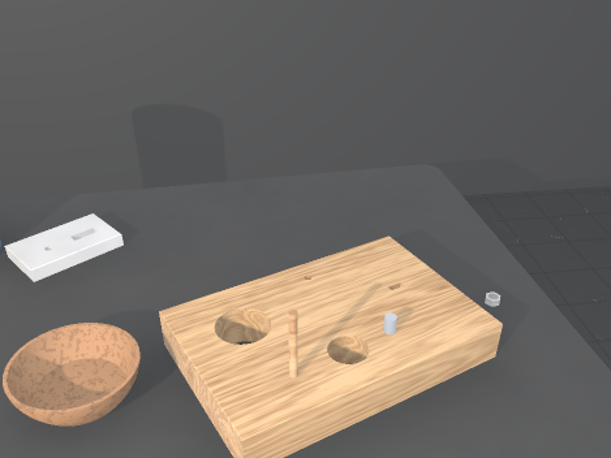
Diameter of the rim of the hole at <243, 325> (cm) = 3
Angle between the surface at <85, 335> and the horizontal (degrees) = 72
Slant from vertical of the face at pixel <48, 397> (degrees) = 90
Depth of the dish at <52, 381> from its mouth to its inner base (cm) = 2
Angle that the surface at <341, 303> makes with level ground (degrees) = 0
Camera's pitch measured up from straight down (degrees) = 59
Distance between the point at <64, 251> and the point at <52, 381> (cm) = 13
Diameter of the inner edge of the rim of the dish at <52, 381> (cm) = 7
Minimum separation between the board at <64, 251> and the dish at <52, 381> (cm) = 9
